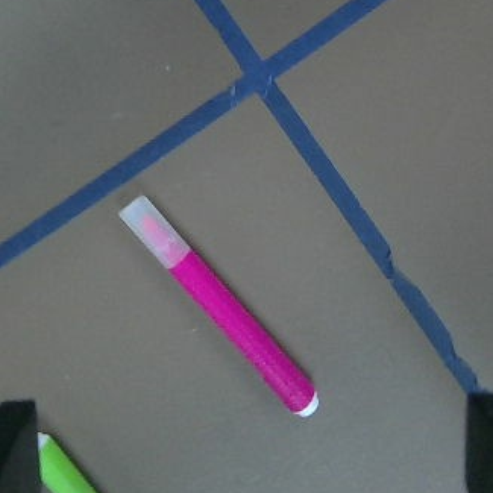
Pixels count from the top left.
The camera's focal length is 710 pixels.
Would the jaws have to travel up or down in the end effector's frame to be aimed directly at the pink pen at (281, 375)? down
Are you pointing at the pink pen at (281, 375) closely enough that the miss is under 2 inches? no
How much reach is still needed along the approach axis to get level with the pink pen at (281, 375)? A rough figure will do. 17 centimetres
